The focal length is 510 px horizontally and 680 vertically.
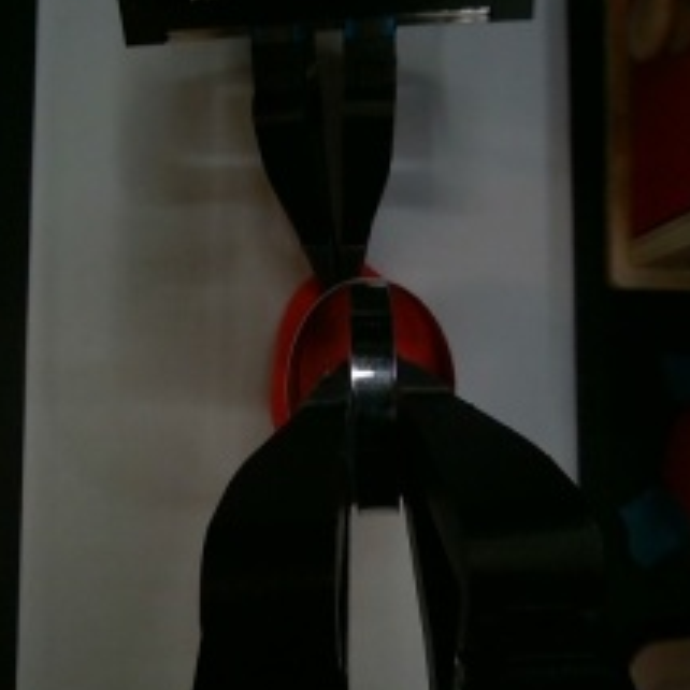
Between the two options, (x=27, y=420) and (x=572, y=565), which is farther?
(x=27, y=420)

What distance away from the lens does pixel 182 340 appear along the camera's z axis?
0.261 meters

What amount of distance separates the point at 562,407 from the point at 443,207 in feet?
0.318

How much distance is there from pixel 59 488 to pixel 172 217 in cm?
12.0

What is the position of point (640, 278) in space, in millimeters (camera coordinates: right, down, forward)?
(135, -23, 230)

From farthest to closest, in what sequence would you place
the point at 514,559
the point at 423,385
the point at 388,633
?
the point at 388,633, the point at 423,385, the point at 514,559

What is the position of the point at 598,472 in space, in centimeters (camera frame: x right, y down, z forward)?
(12.6, 4.7, 25.1)

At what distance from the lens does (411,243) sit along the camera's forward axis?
26.2cm

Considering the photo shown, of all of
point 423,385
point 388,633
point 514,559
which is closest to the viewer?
point 514,559

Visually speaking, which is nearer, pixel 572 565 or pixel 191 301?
pixel 572 565

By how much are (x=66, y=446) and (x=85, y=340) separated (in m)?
0.042

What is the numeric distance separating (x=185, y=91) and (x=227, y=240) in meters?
0.068

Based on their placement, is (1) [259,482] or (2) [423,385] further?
(2) [423,385]

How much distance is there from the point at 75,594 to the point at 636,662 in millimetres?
274

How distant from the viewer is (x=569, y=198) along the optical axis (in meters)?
0.261

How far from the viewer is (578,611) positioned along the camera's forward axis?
7.1cm

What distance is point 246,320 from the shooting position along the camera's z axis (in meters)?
0.261

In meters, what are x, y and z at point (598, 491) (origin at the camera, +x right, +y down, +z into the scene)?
(0.125, 0.054, 0.251)

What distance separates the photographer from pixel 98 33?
27.5 centimetres

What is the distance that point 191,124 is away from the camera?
0.885 ft

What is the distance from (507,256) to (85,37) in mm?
249

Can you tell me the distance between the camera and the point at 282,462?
0.090 metres

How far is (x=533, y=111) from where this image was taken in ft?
0.870
